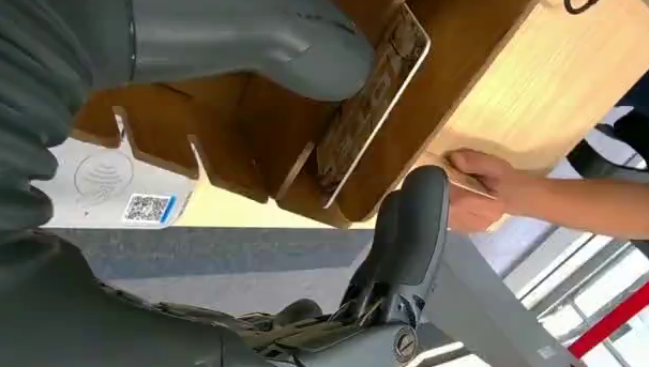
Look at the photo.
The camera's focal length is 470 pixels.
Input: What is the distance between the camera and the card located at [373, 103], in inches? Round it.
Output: approx. 5 inches
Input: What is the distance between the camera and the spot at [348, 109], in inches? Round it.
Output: approx. 5 inches
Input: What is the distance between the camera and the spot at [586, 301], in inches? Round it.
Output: approx. 132 inches
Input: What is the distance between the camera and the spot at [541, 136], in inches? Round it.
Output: approx. 19 inches
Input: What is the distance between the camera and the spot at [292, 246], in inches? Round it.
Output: approx. 71 inches
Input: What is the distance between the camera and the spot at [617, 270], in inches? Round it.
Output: approx. 129 inches
